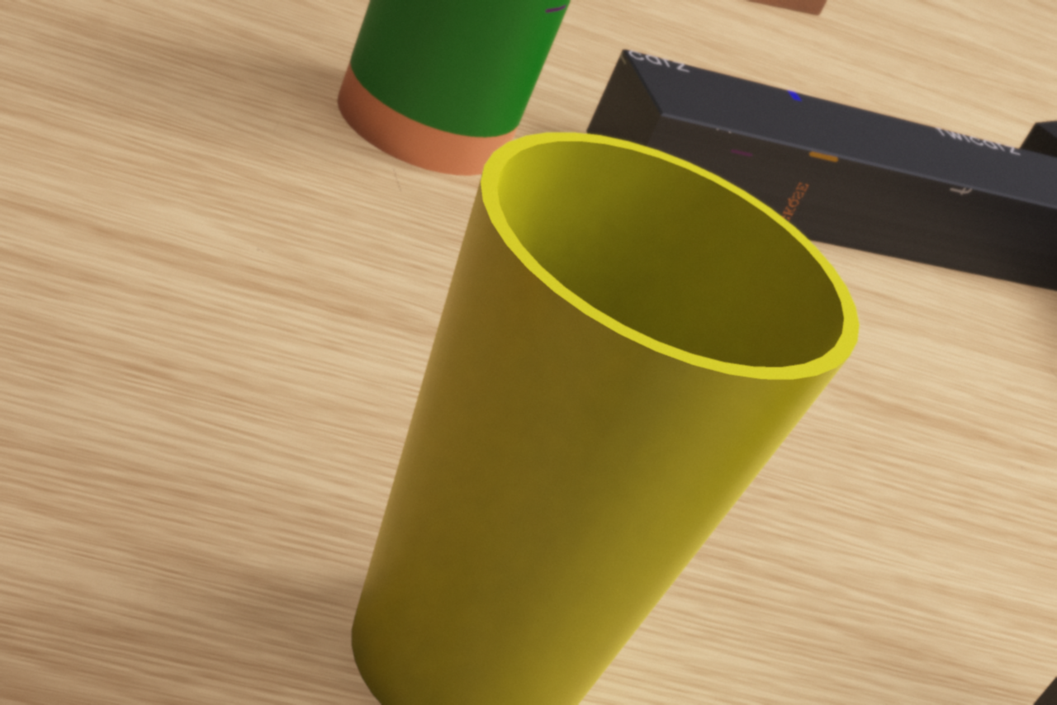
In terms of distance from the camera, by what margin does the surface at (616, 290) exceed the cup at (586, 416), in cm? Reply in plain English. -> Around 6.0 cm, I think.
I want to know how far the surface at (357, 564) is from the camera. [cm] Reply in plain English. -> Close to 33.7 cm.
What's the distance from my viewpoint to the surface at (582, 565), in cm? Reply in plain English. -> Roughly 26.8 cm from the viewpoint.
